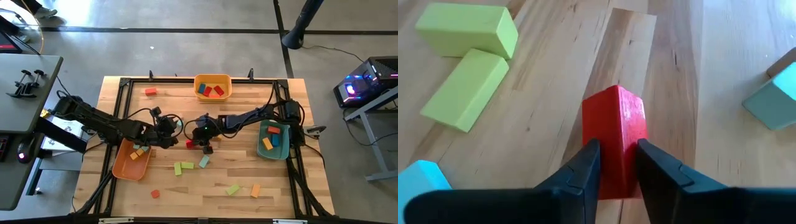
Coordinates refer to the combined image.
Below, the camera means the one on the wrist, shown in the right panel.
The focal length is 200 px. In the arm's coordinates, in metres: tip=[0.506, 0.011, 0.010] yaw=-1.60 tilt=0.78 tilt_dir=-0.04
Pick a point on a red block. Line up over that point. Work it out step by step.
Red block: at (615, 133)
Where the gripper would land: (620, 147)
Gap right in the image ≈ -0.004 m
Gap up in the image ≈ 0.002 m
Image right, in the arm's axes = (cos(yaw), sin(yaw)) = (cos(-1.60), sin(-1.60)) = (-0.029, -1.000)
Image up, in the arm's axes = (-sin(yaw), cos(yaw)) = (1.000, -0.029)
Move = gap right * image right + gap up * image up = -0.004 * (-0.029, -1.000) + 0.002 * (1.000, -0.029) = (0.002, 0.004) m
Target = tip + move = (0.506, 0.011) + (0.002, 0.004) = (0.508, 0.015) m
Distance to move = sqrt(0.002^2 + 0.004^2) = 0.004 m
Lined up before moving (within 0.02 m)? 0.004 < 0.02, so yes
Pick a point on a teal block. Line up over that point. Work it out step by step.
Teal block: at (774, 102)
Where the gripper would land: (620, 147)
Gap right in the image ≈ 0.091 m
Gap up in the image ≈ 0.026 m
Image right, in the arm's axes = (cos(yaw), sin(yaw)) = (cos(-1.60), sin(-1.60)) = (-0.029, -1.000)
Image up, in the arm's axes = (-sin(yaw), cos(yaw)) = (1.000, -0.029)
Move = gap right * image right + gap up * image up = 0.091 * (-0.029, -1.000) + 0.026 * (1.000, -0.029) = (0.023, -0.092) m
Target = tip + move = (0.506, 0.011) + (0.023, -0.092) = (0.529, -0.081) m
Distance to move = sqrt(0.023^2 + (-0.092)^2) = 0.095 m
Lined up before moving (within 0.02 m)? 0.095 >= 0.02, so no
